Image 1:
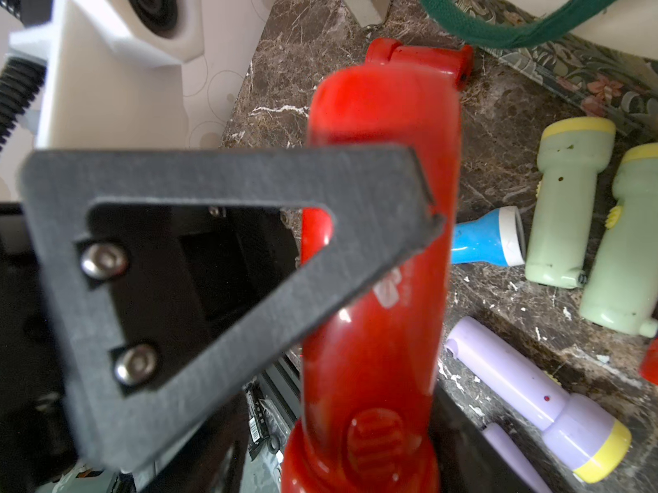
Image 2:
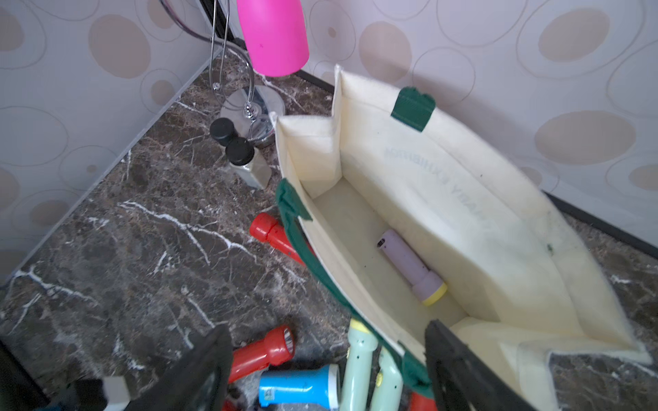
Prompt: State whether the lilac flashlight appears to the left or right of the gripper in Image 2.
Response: right

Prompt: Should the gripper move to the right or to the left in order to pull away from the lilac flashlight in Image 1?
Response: left

